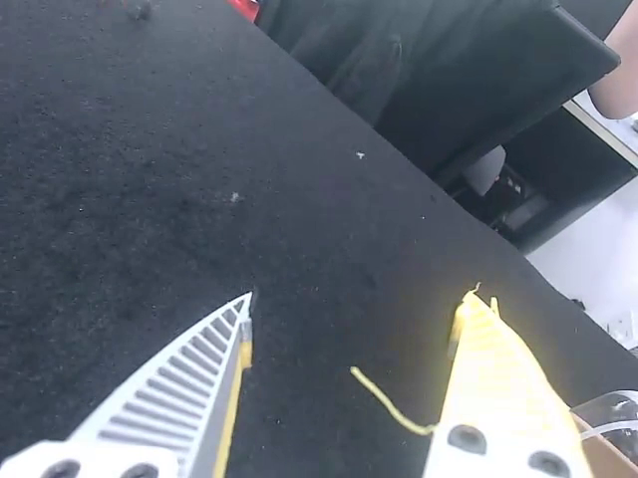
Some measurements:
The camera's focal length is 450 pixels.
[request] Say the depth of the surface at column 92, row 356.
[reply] 178 millimeters
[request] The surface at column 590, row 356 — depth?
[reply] 369 millimeters
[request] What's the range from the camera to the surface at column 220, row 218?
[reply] 259 millimeters
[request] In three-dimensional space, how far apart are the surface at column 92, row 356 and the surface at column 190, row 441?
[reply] 118 millimeters
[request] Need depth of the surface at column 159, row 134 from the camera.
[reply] 278 millimeters
